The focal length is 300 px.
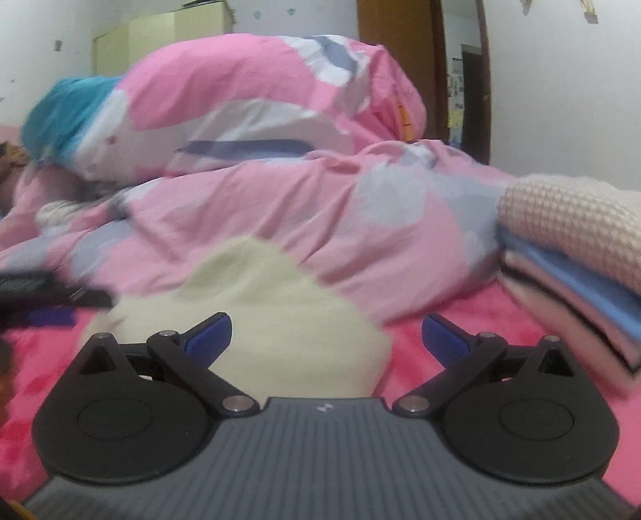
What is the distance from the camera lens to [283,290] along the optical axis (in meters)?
0.337

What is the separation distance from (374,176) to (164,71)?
45.3 cm

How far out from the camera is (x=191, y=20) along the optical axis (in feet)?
4.614

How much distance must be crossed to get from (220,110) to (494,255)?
1.566ft

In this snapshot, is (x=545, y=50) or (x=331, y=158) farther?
(x=545, y=50)

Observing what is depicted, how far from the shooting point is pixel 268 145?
17.53 inches

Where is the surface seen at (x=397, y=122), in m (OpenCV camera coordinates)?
(0.139, -0.249, 0.536)

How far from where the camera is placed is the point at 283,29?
5.987ft

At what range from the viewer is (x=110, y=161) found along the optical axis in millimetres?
488

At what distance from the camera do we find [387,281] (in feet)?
1.109

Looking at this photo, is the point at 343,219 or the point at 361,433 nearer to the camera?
the point at 361,433

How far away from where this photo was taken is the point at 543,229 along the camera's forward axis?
298mm

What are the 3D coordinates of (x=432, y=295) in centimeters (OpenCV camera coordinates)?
(12.2, 5.2, 32.8)

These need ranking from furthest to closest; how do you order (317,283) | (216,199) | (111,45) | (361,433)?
(111,45) > (216,199) > (317,283) > (361,433)

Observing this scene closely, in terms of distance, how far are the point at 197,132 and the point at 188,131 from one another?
0.076 ft

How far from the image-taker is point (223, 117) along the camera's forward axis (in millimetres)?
443

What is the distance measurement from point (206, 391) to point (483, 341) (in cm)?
8.4
